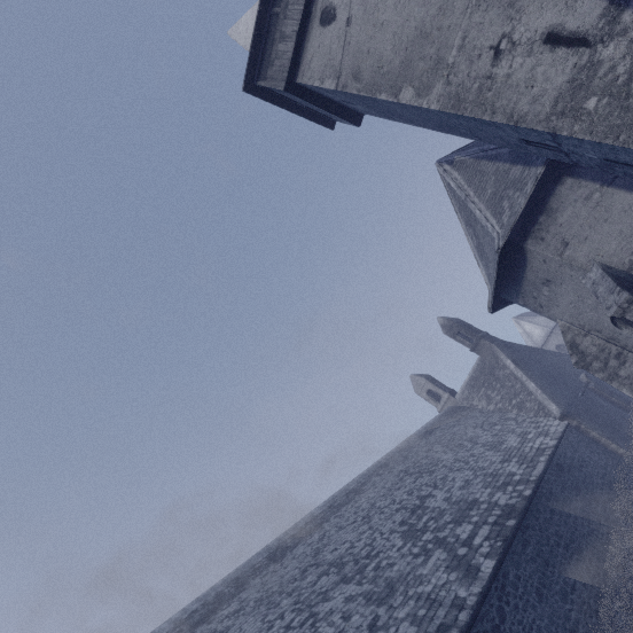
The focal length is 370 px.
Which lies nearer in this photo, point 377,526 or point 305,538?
point 377,526

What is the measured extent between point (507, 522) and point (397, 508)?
4597 millimetres

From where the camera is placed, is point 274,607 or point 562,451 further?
point 562,451

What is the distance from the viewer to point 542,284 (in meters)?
11.9

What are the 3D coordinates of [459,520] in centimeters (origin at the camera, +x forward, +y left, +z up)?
(1266, -493, -707)

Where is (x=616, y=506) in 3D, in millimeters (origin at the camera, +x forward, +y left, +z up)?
(13806, -11152, -7099)

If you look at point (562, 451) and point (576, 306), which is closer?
point (576, 306)

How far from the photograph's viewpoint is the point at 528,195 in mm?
10256

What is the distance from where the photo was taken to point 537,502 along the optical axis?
42.5 ft

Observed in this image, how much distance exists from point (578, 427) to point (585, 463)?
291 centimetres

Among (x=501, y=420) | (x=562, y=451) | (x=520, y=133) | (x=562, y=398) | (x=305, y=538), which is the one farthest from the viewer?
(x=501, y=420)

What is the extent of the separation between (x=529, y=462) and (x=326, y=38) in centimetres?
1697

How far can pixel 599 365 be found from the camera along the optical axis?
11.8 m

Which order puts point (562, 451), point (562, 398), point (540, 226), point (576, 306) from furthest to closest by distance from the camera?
point (562, 398)
point (562, 451)
point (576, 306)
point (540, 226)

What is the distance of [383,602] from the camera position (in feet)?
32.3

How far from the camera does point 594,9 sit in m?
6.35

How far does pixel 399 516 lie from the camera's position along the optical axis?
1436 centimetres

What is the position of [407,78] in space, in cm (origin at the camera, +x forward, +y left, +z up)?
(860, -207, 541)

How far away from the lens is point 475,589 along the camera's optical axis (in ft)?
30.2

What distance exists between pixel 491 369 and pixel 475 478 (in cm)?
1241

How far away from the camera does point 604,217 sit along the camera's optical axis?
32.1 feet

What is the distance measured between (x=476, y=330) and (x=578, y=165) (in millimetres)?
19641

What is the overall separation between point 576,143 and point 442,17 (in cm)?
386
